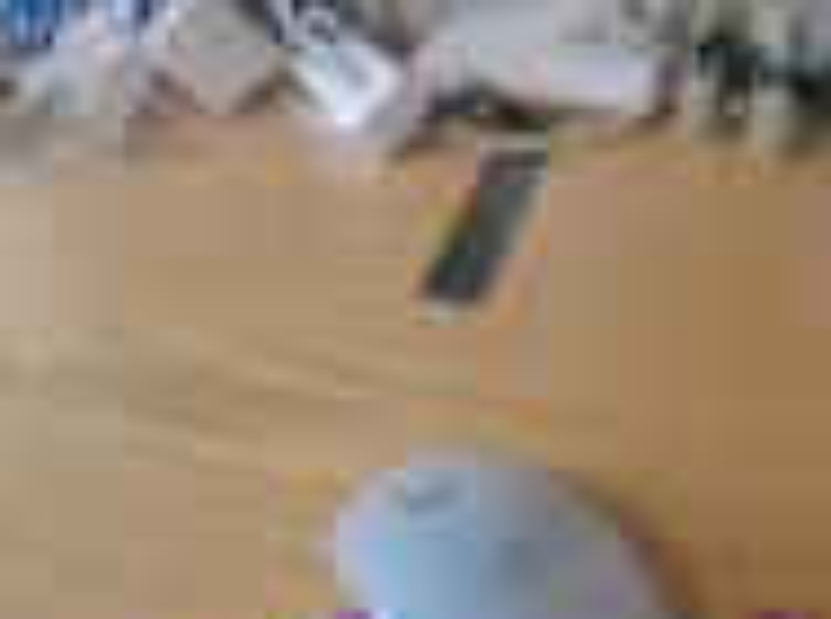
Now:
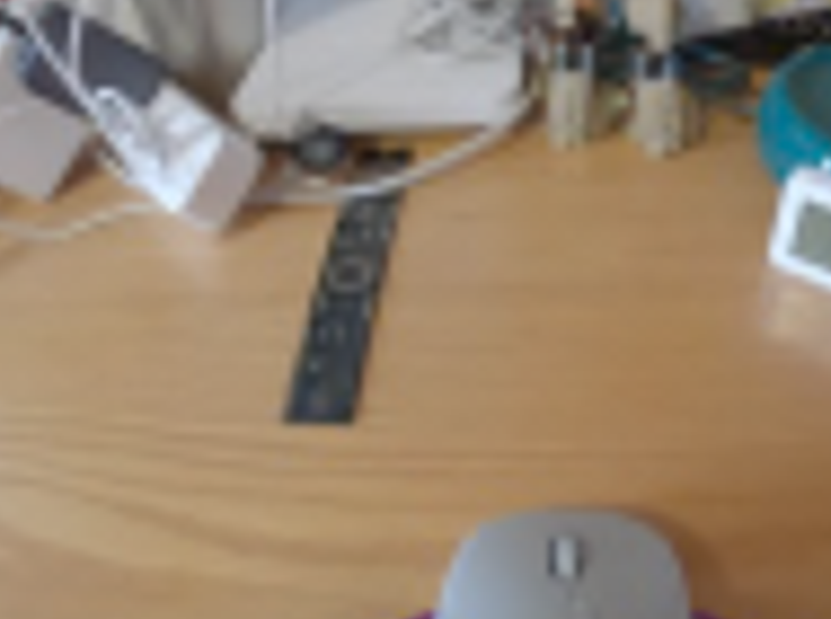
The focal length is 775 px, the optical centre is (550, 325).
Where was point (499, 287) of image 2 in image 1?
[616, 229]
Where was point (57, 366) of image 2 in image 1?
[220, 234]
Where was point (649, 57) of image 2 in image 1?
[768, 71]
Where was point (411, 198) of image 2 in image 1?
[552, 157]
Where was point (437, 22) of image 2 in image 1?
[593, 23]
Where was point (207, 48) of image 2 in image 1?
[391, 17]
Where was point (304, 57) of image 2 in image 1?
[477, 36]
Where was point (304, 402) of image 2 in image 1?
[439, 283]
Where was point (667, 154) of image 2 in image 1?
[774, 155]
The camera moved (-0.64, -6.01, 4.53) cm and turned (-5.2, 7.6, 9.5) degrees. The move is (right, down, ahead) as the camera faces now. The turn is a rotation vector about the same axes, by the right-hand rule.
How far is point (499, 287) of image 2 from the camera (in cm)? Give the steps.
Match in image 1: (616, 229)
Lens distortion: small
Without the rotation = (616, 229) rotated by (5.2, -7.6, -9.5) degrees = (491, 156)
Shift in y = 156 - 287 = -131 px
Pixels from centre = 156 - 325 = -169 px
Depth = (focal length × move down - pixels from centre × move ahead) / shift = (775 × (-6.01) - (-169) × 4.53) / (-131) = (-4657.75 - (-765.57)) / (-131) = -3892.18 / (-131) = 29.7 cm
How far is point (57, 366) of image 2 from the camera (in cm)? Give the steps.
Match in image 1: (220, 234)
Lens distortion: too large to triangulate
Depth by eye ≈ 27.0 cm
